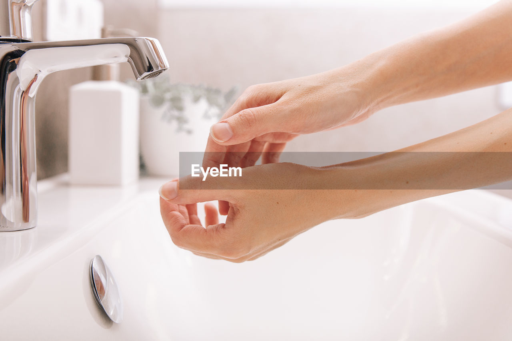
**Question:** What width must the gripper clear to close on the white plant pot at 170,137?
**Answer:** 3.9 inches

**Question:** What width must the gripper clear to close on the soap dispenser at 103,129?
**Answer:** 2.9 inches

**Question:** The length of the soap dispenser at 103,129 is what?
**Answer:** 6.7 inches

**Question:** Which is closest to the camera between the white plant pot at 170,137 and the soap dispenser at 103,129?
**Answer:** the soap dispenser

